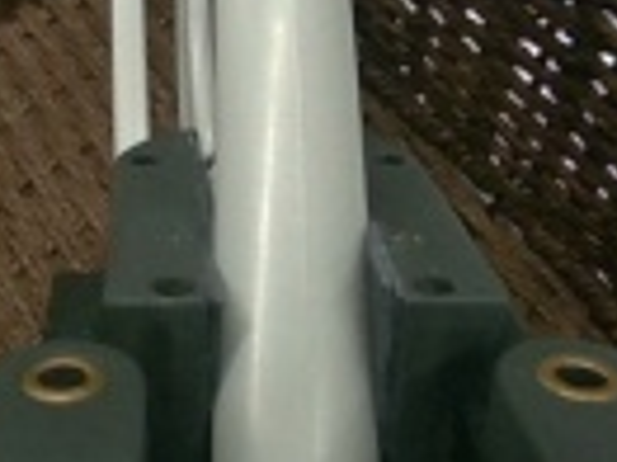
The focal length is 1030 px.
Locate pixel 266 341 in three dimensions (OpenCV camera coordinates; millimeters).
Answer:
(-4, 9, 86)

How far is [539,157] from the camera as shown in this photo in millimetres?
287

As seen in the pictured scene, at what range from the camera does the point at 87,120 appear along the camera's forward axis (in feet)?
1.086

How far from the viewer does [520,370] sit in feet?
0.257

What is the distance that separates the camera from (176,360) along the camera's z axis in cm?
8.2

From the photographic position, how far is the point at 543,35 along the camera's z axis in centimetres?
25.3

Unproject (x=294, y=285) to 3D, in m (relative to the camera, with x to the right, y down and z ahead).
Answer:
(-0.002, 0.004, 0.088)

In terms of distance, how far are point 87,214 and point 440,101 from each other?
11.3 centimetres

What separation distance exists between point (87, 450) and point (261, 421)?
0.066ft

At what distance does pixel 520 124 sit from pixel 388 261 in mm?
206

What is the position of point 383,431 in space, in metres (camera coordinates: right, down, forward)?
(0.006, 0.016, 0.086)

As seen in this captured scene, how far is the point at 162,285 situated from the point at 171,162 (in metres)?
0.031

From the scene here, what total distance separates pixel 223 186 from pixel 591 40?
0.168 meters

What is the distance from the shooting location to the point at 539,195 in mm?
298

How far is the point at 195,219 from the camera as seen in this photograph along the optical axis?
0.094 metres

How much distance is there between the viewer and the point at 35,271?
30.3cm

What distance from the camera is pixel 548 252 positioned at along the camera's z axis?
0.303 metres
